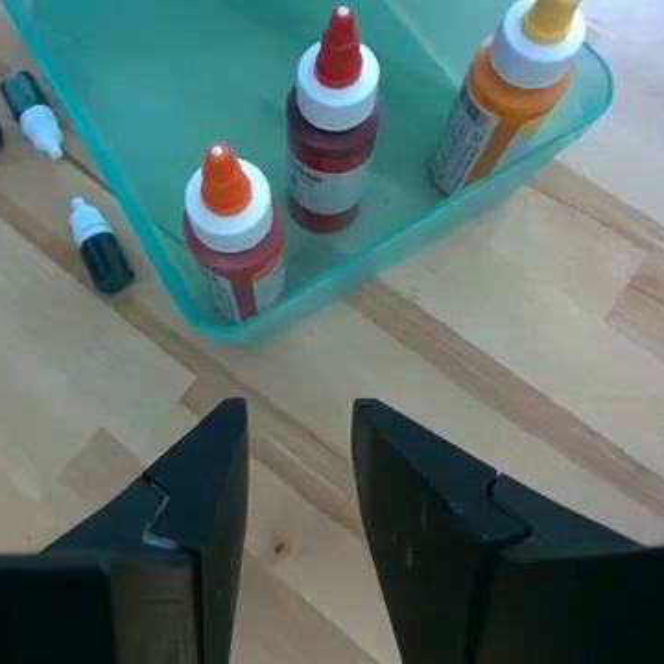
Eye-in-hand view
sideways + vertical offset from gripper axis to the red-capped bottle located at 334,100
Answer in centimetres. 1.5 to the right; 5.7 up
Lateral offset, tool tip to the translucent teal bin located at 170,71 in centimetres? 5.5 to the left
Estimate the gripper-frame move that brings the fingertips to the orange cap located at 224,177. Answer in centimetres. 2.0 to the left; 3.6 up; 8.1 forward
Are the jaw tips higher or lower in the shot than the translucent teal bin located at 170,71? lower
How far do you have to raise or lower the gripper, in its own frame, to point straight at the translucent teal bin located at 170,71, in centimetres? 7.2 up
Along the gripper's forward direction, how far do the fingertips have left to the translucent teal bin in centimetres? 24.4
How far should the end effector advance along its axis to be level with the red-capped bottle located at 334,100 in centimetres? 11.2
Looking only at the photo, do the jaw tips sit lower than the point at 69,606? no
